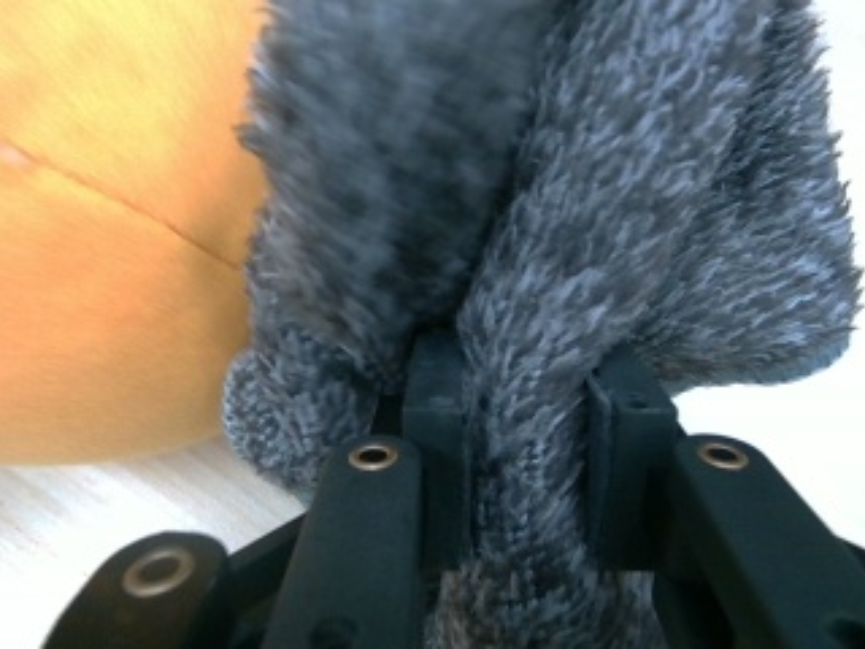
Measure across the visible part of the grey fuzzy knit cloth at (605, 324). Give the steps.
True size: about 9.7 cm
Edges: (252, 324), (852, 324)
Apparent size = 852 - 252 = 600 px
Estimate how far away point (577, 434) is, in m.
0.08
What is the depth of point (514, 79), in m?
0.08
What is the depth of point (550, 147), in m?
0.08
